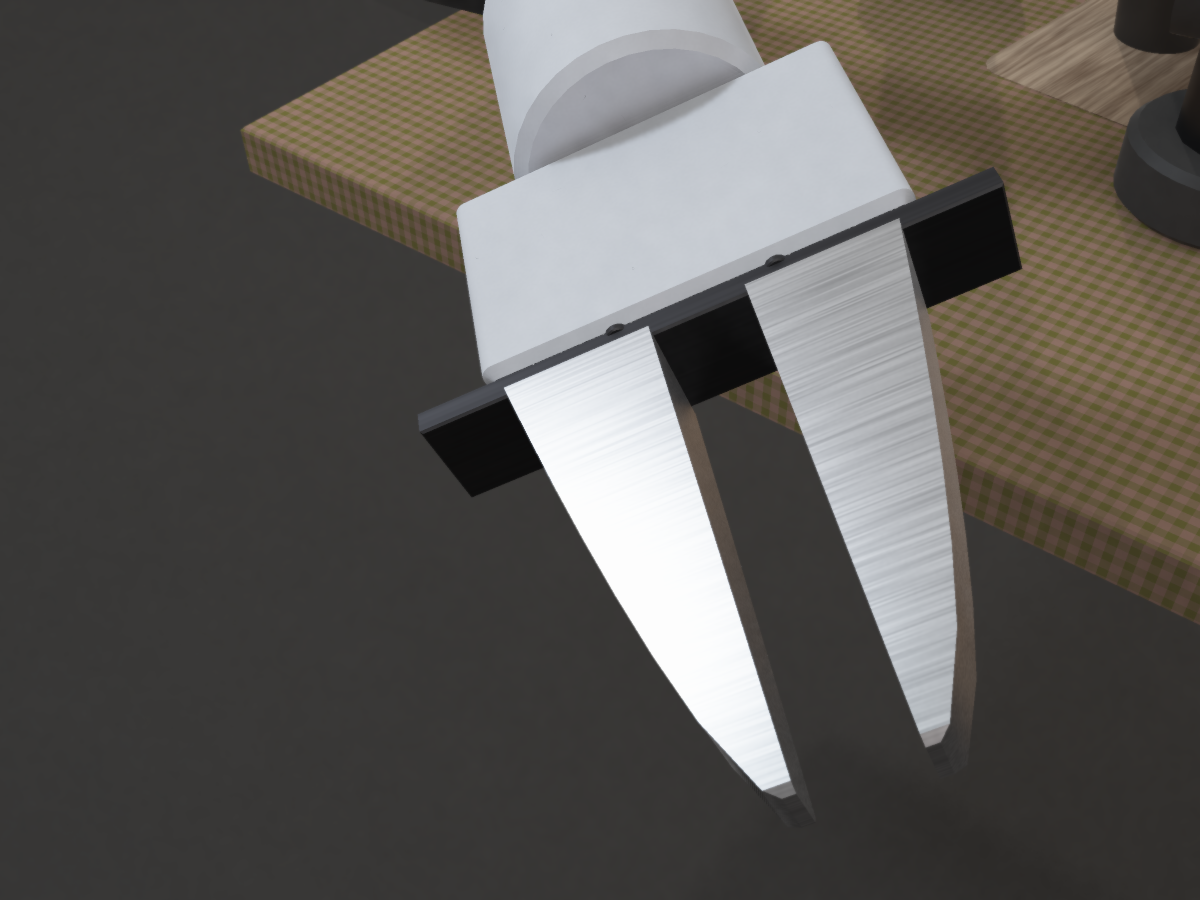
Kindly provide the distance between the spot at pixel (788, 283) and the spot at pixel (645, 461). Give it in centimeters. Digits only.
4.4
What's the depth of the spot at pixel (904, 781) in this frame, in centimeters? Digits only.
121.1
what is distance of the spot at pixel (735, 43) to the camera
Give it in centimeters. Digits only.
29.5
